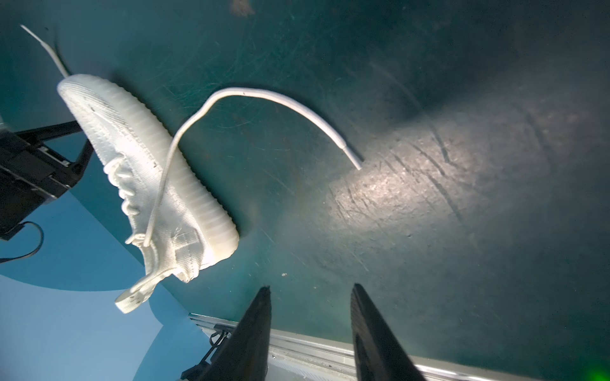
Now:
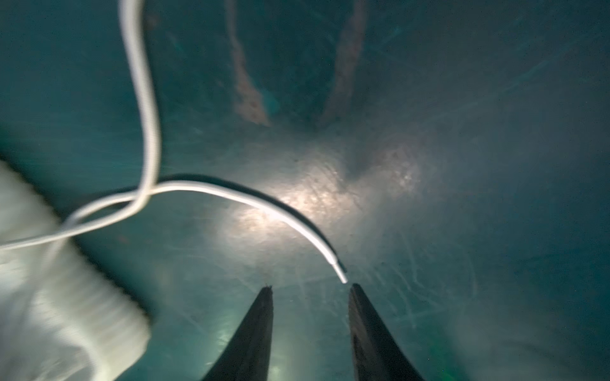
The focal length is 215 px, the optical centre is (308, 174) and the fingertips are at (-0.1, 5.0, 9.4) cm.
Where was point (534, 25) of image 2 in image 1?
out of view
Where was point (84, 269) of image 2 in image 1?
[193, 180]
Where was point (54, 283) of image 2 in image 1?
[177, 183]
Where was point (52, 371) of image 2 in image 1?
[181, 237]
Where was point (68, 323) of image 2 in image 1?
[186, 210]
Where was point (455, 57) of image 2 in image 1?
out of view
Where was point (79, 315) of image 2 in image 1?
[192, 206]
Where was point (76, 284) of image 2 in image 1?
[189, 187]
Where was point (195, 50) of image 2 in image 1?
out of view
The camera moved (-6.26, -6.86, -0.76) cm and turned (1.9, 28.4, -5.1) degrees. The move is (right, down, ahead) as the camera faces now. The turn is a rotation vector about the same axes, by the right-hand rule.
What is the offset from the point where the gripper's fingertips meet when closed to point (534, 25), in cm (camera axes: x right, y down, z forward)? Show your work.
In image 1: out of view, so can't triangulate
Depth: about 8.1 cm
Right of the camera: about 8.6 cm
Down from the camera: about -5.3 cm
From the fingertips = (right, down, depth) - fingertips = (8.6, -5.3, 8.1) - (-0.1, 5.0, 9.4) = (8.7, -10.3, -1.3) cm
Between the fingers? no
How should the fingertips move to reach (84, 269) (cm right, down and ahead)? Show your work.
In image 1: (193, 180)
Lens distortion: small
With the camera's turn undone = (193, 180) rotated by (-1.9, -28.4, 5.1) degrees = (-18, 170)
Disparity in x = -18 - 84 = -102 px
Pixels from centre = -18 - 308 = -326 px
Depth = (focal length * move right - pixels from centre * move ahead) / disparity = (215 * (-6.26) - (-326) * (-0.76)) / (-102) = (-1345.9 - 247.76) / (-102) = -1593.66 / (-102) = 15.6 cm
Right of the camera: about -16.3 cm
Down from the camera: about 6.5 cm
From the fingertips = (right, down, depth) - fingertips = (-16.3, 6.5, 15.6) - (-0.1, 5.0, 9.4) = (-16.2, 1.5, 6.2) cm
Between the fingers? no
